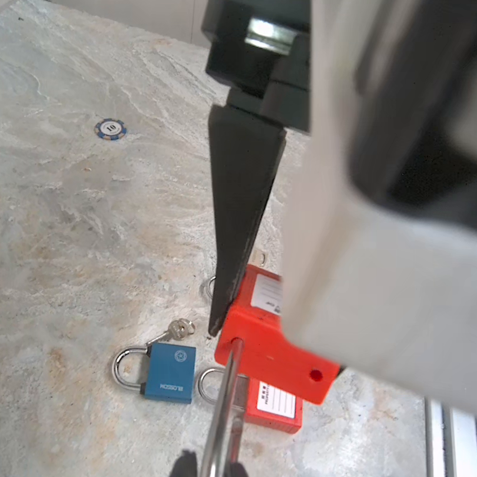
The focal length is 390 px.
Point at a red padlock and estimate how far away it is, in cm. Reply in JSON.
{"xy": [275, 363], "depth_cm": 12.5}
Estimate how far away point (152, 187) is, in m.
0.473
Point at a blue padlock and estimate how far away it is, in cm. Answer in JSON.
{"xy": [169, 383], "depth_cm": 32.3}
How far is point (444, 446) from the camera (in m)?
0.339
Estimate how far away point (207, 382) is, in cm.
34.3
